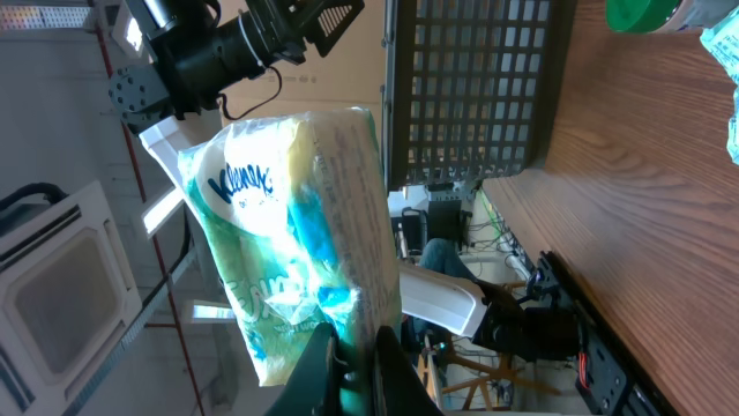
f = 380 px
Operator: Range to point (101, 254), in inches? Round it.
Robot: 89 inches.
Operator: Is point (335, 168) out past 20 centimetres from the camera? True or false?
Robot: False.
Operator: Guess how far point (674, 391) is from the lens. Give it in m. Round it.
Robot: 0.36 metres.
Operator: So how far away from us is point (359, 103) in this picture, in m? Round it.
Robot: 0.94 metres.
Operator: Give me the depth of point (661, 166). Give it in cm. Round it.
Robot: 39 centimetres.
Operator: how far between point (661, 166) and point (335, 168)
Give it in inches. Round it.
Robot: 17 inches.
